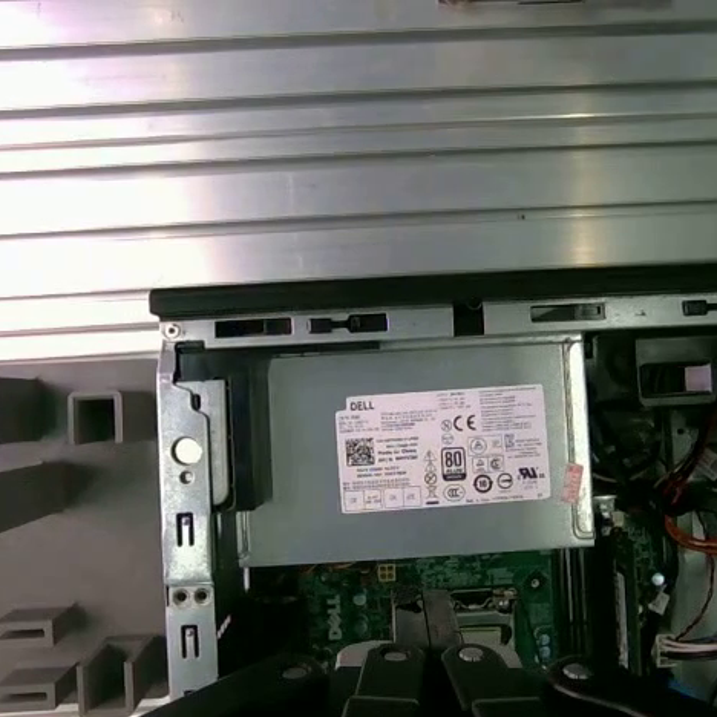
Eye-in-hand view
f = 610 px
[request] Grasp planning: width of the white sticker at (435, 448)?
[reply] It measures about 4.3 cm.
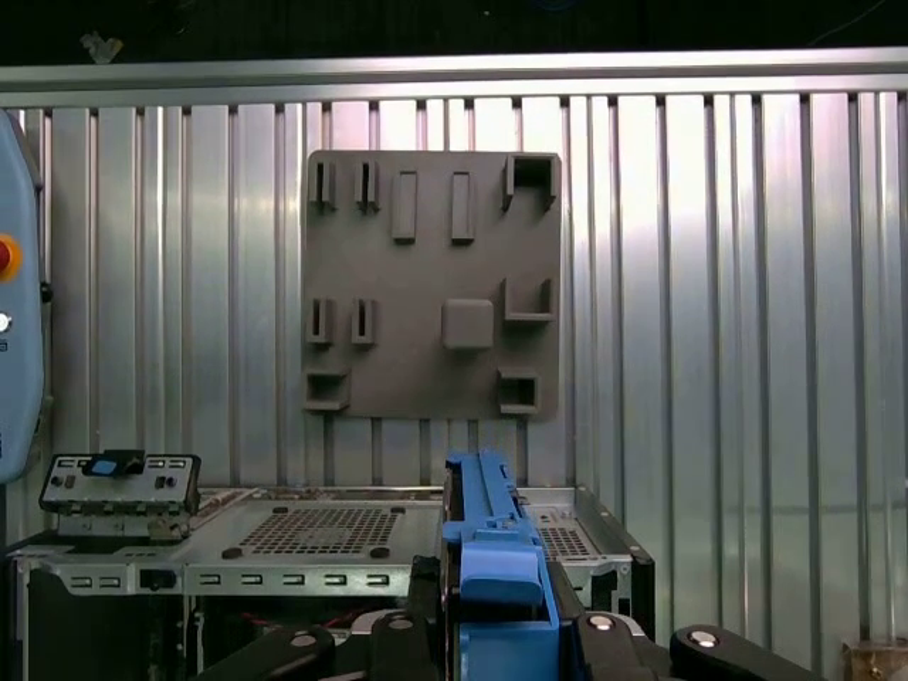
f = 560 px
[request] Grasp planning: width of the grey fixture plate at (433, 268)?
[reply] It measures about 20.3 cm.
